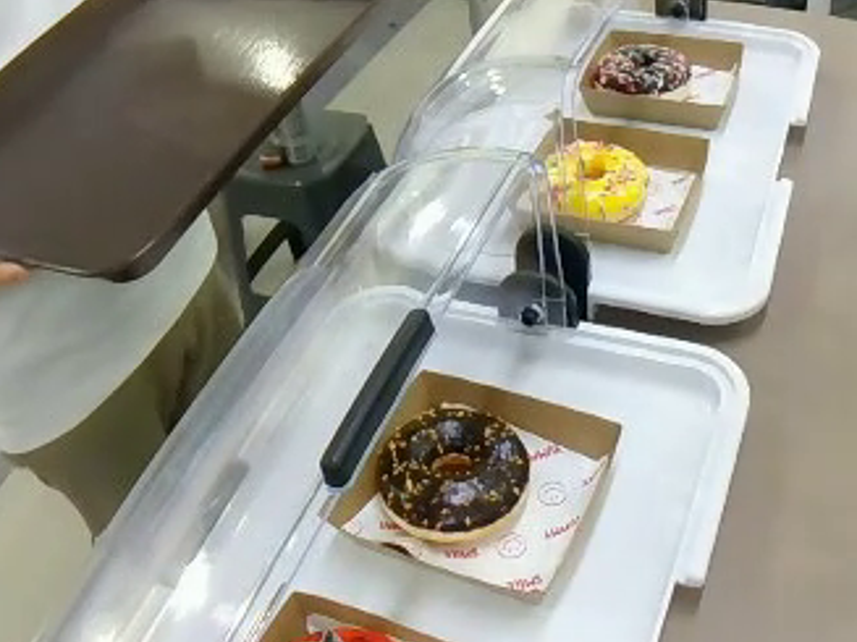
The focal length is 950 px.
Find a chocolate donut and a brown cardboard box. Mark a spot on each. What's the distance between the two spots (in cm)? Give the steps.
Chocolate donut: at (454, 472), depth ≈ 56.2 cm
Brown cardboard box: at (575, 428), depth ≈ 59.4 cm
Offset across the image ≈ 7.7 cm
Depth offset = 59.4 - 56.2 = 3.2 cm
Straight-line distance = √(offset across the image² + depth offset²) = √(7.7² + 3.2²) = 8.3 cm
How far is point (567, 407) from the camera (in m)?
0.592
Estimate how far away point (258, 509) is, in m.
0.386
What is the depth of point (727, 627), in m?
0.518
